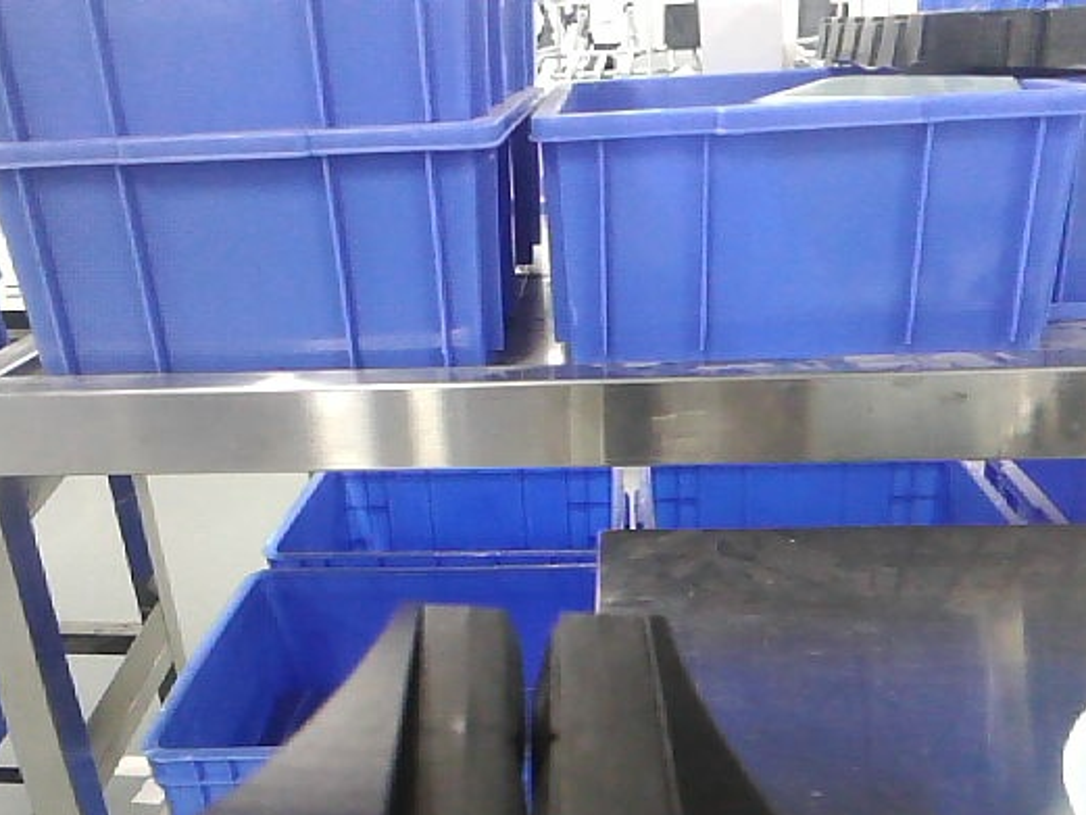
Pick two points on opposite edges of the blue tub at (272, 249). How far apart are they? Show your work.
Real size ≈ 32.1 cm
Edges: (20, 275), (502, 227)
Size in the image = √((502 − 20)² + (275 − 227)²) = 484 px
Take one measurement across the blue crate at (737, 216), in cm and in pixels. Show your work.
Real size ≈ 31.6 cm
Edges: (552, 223), (1064, 205)
Size in the image = √((1064 − 552)² + (223 − 205)²) = 512 px
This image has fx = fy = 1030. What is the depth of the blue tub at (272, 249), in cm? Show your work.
Distance = focal length × real size ÷ size in the image = 1030 × 32.1 ÷ 484 = 68.3 cm
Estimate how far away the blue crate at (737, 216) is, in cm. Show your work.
Distance = focal length × real size ÷ size in the image = 1030 × 31.6 ÷ 512 = 63.6 cm
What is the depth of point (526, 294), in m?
0.850
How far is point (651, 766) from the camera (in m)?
0.087
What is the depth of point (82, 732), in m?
0.821
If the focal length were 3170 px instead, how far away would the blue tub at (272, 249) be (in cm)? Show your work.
Distance = focal length × real size ÷ size in the image = 3170 × 32.1 ÷ 484 = 210.2 cm
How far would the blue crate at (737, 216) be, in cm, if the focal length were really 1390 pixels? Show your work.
Distance = focal length × real size ÷ size in the image = 1390 × 31.6 ÷ 512 = 85.8 cm
